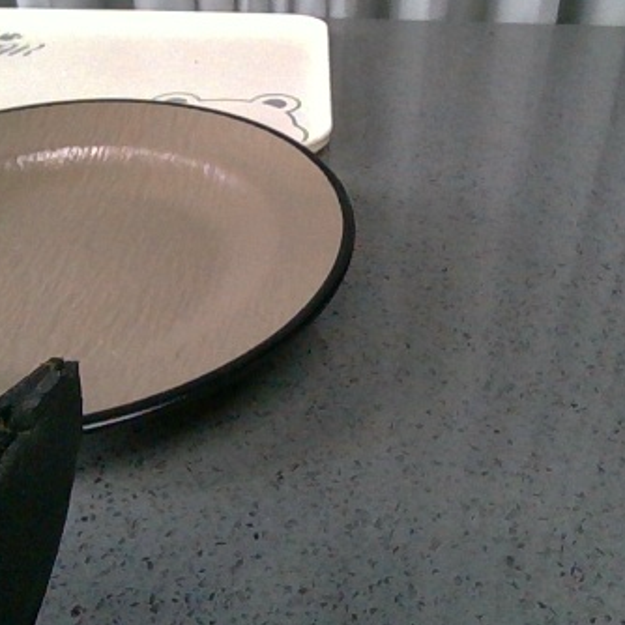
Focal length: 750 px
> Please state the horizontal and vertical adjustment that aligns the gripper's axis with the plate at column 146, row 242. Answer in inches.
left by 3.1, then down by 4.1
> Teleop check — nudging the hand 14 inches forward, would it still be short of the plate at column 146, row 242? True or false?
False
